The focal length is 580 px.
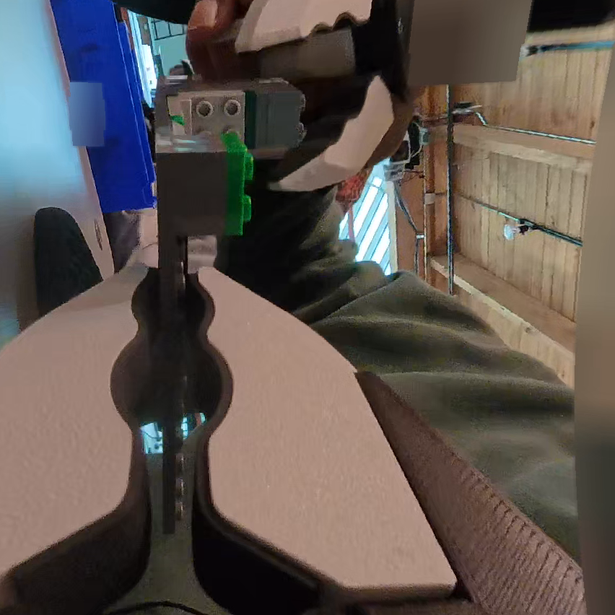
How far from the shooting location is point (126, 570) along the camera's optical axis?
0.069 m

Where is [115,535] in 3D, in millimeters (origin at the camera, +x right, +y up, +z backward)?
(-24, -27, -65)

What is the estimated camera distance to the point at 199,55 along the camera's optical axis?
0.250 metres

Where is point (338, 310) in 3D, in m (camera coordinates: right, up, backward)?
(0.014, -0.002, -0.450)

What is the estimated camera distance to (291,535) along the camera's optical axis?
2.74 inches

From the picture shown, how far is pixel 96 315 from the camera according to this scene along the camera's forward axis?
100mm

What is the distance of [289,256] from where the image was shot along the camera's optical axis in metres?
0.412

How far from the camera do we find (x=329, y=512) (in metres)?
0.074

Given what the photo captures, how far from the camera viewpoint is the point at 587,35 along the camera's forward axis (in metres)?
4.042

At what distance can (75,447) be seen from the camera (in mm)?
74

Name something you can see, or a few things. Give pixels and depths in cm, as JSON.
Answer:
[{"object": "baseplate", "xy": [172, 379], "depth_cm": 12.7}]
